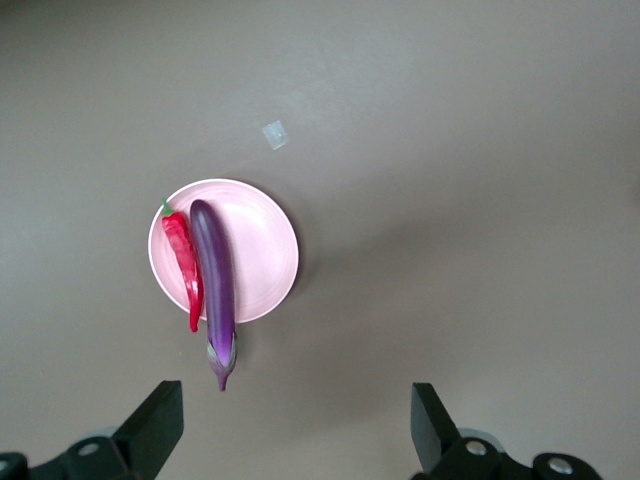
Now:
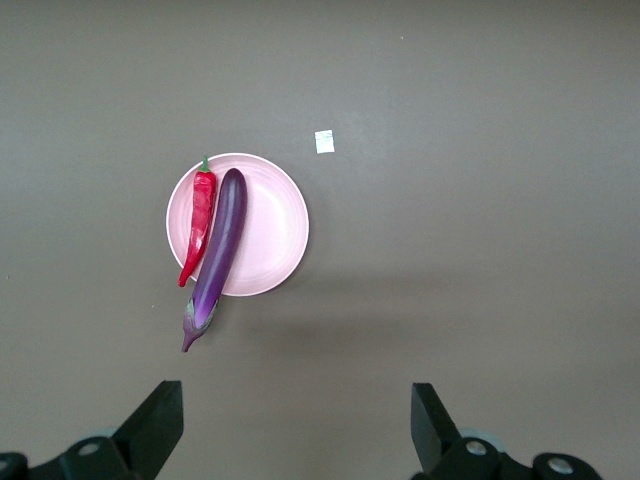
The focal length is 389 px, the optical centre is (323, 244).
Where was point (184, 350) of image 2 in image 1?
[222, 389]
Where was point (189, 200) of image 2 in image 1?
[168, 246]
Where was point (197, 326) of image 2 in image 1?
[224, 364]
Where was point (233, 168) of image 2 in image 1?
[195, 199]
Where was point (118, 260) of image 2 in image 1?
[129, 324]
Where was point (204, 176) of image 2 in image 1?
[170, 219]
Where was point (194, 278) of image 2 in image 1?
[204, 318]
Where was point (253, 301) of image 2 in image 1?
[271, 316]
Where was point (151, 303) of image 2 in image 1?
[177, 351]
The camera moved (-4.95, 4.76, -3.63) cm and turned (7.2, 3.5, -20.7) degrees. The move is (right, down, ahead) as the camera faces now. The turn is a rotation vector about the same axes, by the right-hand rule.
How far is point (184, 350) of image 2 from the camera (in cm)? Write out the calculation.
Match in image 1: (222, 389)
Lens distortion: small
With the camera's turn undone = (222, 389) rotated by (-7.2, -3.5, 20.7) degrees = (133, 397)
Parallax in x = 133 - 184 = -51 px
Pixels from centre = 133 - 323 = -190 px
Depth = (focal length * move right - pixels from centre * move ahead) / parallax = (389 * (-4.95) - (-190) * (-3.63)) / (-51) = (-1925.55 - 689.7) / (-51) = -2615.25 / (-51) = 51.3 cm
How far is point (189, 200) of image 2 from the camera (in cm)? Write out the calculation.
Match in image 1: (168, 246)
Lens distortion: small
With the camera's turn undone = (168, 246) rotated by (-7.2, -3.5, 20.7) degrees = (141, 234)
Parallax in x = 141 - 189 = -48 px
Pixels from centre = 141 - 323 = -182 px
Depth = (focal length * move right - pixels from centre * move ahead) / parallax = (389 * (-4.95) - (-182) * (-3.63)) / (-48) = (-1925.55 - 660.66) / (-48) = -2586.21 / (-48) = 53.9 cm
